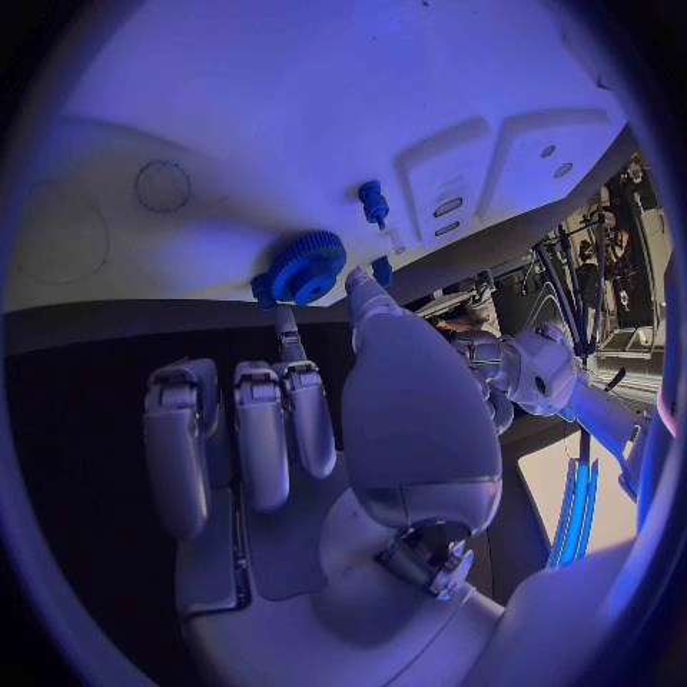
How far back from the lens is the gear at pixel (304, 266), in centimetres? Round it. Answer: 12
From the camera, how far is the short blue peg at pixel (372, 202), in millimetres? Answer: 92
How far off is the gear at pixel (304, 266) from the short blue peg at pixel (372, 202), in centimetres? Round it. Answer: 6
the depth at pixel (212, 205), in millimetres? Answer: 67
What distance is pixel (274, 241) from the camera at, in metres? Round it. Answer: 0.11
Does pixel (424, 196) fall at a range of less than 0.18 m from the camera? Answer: yes
